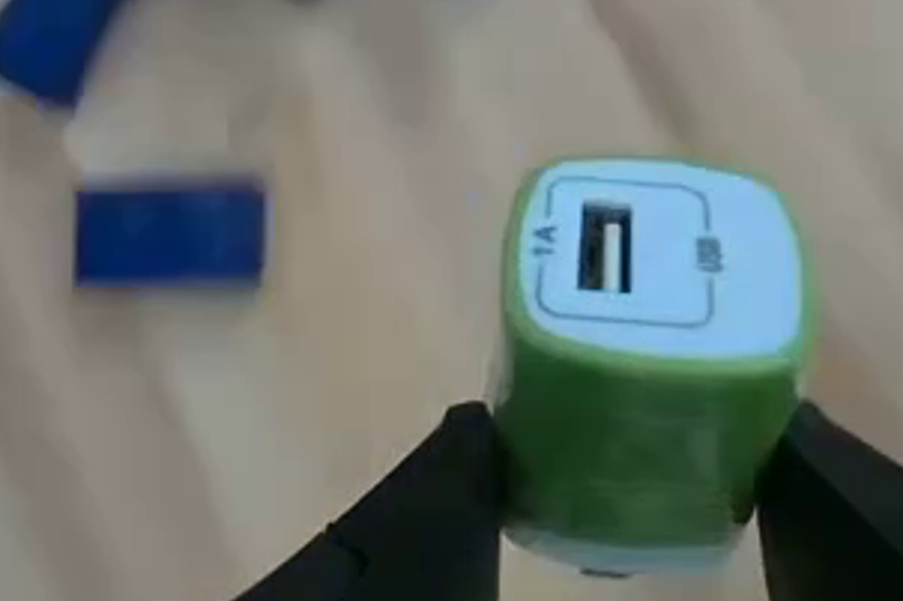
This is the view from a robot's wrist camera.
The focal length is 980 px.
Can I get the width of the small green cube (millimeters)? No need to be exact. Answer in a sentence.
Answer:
The small green cube measures 26 mm across.
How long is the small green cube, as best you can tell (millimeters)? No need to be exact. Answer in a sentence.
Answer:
Taking its longest dimension, the small green cube measures about 43 mm.
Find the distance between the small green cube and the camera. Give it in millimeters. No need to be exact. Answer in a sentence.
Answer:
From the viewpoint of this photo, the small green cube is 83 mm away.
